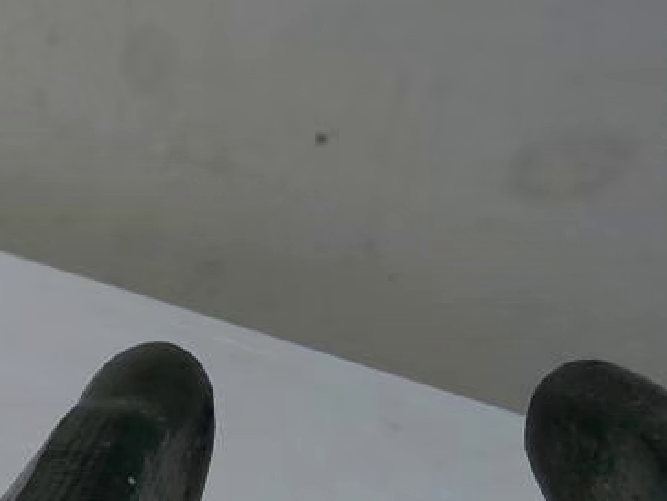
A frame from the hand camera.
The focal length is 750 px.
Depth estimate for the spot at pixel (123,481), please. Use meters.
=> 0.065 meters.
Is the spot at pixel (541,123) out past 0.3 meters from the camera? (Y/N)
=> Y.
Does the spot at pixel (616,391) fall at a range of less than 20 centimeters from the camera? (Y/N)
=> Y.
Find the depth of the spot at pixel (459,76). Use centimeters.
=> 50.8 centimeters.
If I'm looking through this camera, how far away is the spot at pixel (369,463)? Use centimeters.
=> 34.3 centimeters.
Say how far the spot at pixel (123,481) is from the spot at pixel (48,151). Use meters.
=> 0.782 meters.
